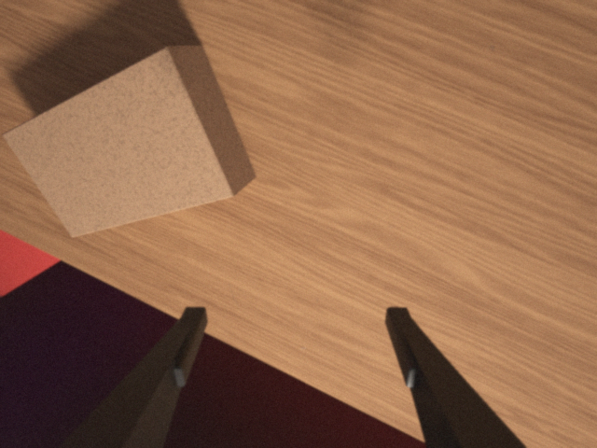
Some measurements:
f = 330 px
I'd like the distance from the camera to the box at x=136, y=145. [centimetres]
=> about 20.3 centimetres
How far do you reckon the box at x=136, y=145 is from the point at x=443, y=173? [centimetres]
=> about 18.6 centimetres
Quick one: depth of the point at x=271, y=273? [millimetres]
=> about 268 millimetres
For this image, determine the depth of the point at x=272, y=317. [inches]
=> about 11.5 inches
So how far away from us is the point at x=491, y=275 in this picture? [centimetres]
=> about 21.3 centimetres
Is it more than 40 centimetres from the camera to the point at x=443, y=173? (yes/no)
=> no
